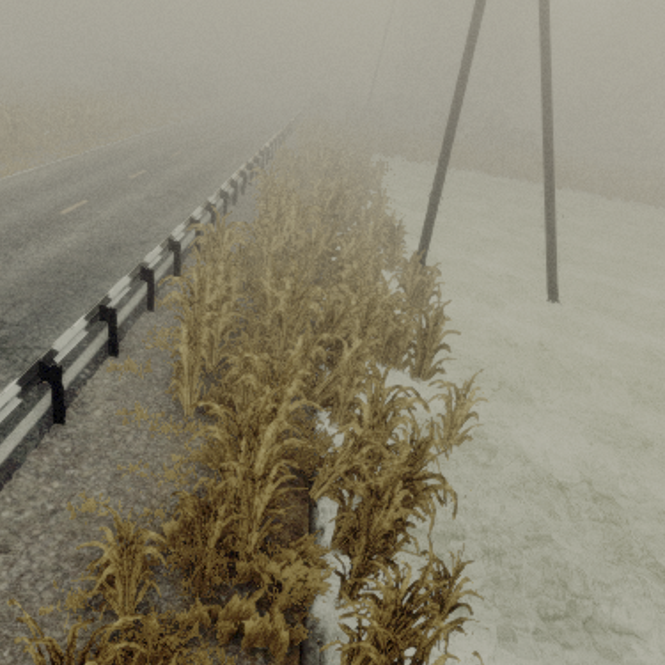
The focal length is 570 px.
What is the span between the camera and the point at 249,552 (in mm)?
5896

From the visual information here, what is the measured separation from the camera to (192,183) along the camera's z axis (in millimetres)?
21675

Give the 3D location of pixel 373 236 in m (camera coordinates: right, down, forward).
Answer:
(1.14, -2.74, 16.39)

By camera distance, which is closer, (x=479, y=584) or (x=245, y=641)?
(x=245, y=641)

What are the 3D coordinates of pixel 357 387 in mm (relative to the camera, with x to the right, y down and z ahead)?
(368, 853, 8758)

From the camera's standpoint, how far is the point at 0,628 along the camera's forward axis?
4.87m

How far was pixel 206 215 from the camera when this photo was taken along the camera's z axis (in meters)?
17.9

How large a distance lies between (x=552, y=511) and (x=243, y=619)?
5.05 m

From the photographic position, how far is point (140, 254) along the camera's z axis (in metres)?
13.6

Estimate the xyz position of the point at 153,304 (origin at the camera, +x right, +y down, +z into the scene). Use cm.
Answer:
(-354, -55, 1108)

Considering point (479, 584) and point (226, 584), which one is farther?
point (479, 584)

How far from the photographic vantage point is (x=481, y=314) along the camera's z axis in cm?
1538

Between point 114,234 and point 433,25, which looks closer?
point 114,234

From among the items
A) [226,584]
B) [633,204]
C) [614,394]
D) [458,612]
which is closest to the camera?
[226,584]

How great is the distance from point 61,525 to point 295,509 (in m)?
2.62

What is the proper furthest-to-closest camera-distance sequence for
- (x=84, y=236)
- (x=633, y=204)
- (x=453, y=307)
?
(x=633, y=204)
(x=453, y=307)
(x=84, y=236)

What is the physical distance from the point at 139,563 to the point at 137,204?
48.7 feet

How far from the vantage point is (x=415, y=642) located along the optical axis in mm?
4510

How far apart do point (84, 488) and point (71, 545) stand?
88 centimetres
